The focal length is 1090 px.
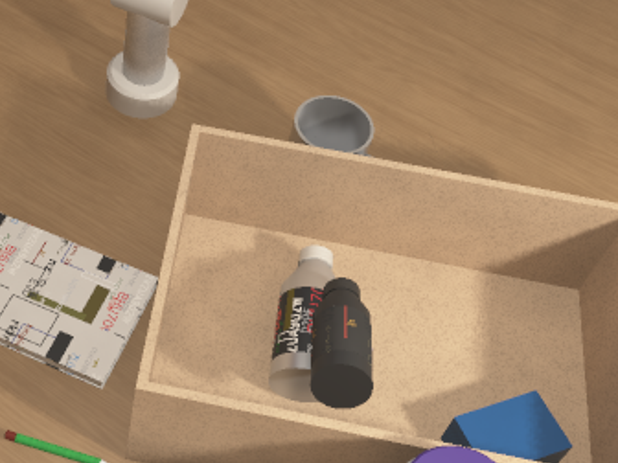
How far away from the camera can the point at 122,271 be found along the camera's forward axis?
3.121 feet

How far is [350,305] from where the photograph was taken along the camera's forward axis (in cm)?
86.8

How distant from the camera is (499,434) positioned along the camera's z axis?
89.9 cm

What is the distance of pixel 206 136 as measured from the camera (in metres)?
0.927

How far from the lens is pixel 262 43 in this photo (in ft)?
3.852

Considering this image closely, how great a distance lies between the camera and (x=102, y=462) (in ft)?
2.785

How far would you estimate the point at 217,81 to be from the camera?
1128 mm

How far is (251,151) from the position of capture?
0.937m

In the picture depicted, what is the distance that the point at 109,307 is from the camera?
0.926 m

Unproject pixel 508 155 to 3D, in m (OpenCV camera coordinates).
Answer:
(0.197, -0.077, 1.141)

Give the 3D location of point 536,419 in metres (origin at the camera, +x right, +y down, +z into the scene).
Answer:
(0.177, 0.149, 0.914)
